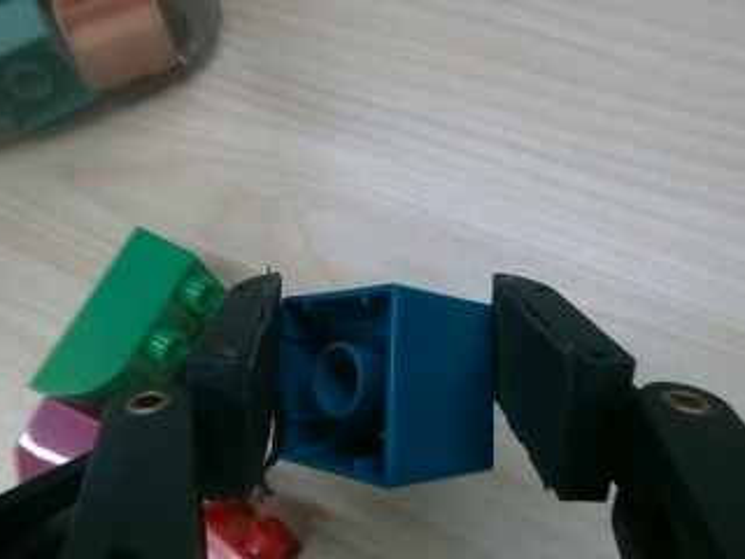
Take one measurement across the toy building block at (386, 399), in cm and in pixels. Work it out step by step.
Actual size ≈ 3.2 cm
Edge pixels: (386, 285), (386, 485)
Size in pixels = 485 − 285 = 200 px
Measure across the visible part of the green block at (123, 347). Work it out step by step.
Actual size ≈ 4.4 cm
Edge pixels: (88, 400), (189, 252)
Size in pixels = √((189 − 88)² + (400 − 252)²) = 179 px
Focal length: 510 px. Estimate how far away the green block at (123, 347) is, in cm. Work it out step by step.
Distance from the camera = focal length × actual size ÷ size in pixels = 510 × 4.4 ÷ 179 = 12.5 cm
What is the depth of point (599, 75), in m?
0.180
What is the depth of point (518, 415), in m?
0.088
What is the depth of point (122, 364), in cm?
12.3
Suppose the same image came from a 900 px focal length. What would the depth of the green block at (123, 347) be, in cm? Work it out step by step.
Distance from the camera = focal length × actual size ÷ size in pixels = 900 × 4.4 ÷ 179 = 22.1 cm
